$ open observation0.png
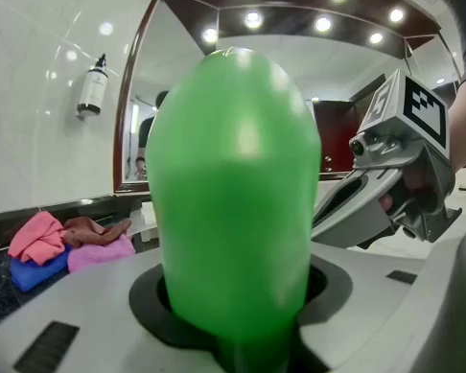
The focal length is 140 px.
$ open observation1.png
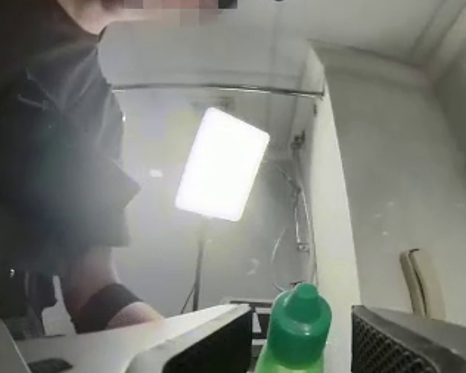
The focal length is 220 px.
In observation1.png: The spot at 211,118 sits 84 centimetres from the camera.
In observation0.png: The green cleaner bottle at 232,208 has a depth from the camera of 5 centimetres.
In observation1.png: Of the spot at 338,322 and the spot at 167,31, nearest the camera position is the spot at 338,322.
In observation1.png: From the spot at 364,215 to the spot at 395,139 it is 34 centimetres.
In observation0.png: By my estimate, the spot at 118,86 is 34 centimetres from the camera.
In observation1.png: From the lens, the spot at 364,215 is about 52 centimetres away.
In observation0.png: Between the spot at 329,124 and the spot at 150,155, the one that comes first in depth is the spot at 150,155.
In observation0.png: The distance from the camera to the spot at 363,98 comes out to 157 centimetres.
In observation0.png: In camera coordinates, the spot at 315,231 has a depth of 10 centimetres.
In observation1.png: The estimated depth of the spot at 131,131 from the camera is 145 centimetres.
